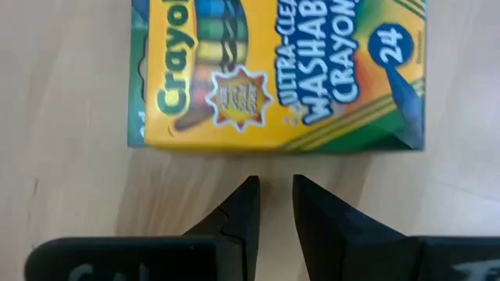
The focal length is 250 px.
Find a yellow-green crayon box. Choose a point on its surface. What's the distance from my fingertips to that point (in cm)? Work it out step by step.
Where the fingertips would meet: pixel (276, 186), depth ≈ 11.0 cm
Yellow-green crayon box: pixel (283, 75), depth ≈ 7.8 cm
Ahead = object depth − fingertip depth = 7.8 − 11.0 = -3.2 cm
Right of the fingertips ≈ 0.0 cm
Down from the fingertips ≈ -4.0 cm
Distance = √(ahead² + right² + down²) = √((-3.2)² + 0.0² + (-4.0)²) = 5.1 cm
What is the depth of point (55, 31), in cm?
10.8
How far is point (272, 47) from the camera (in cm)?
7.8
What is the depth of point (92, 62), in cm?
10.8
